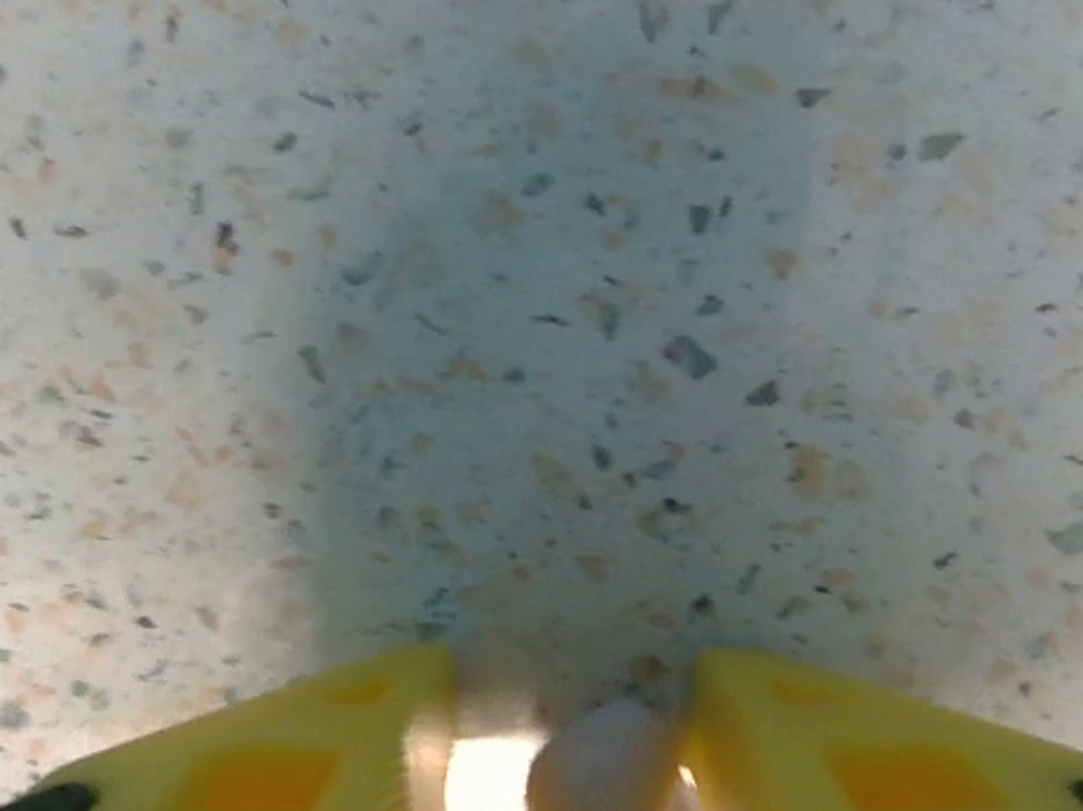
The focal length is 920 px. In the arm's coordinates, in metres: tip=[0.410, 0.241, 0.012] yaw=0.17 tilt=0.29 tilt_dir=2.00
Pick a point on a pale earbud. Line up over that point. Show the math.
Pale earbud: pixel (604, 798)
Where the gripper would land: (576, 690)
Error right in the image ~ 0.003 m
Error up in the image ~ -0.007 m
Image right, in the arm's axes = (cos(yaw), sin(yaw)) = (cos(0.17), sin(0.17)) = (0.986, 0.169)
Image up, in the arm's axes = (-sin(yaw), cos(yaw)) = (-0.169, 0.986)
Move = error right * image right + error up * image up = 0.003 * (0.986, 0.169) + (-0.007) * (-0.169, 0.986) = (0.004, -0.006) m
Goal = tip + move = (0.410, 0.241) + (0.004, -0.006) = (0.414, 0.235) m
Distance to move = sqrt(0.004**2 + (-0.006)**2) = 0.007 m
Lined up before the move (within 0.02 m)? 0.007 < 0.02, so yes
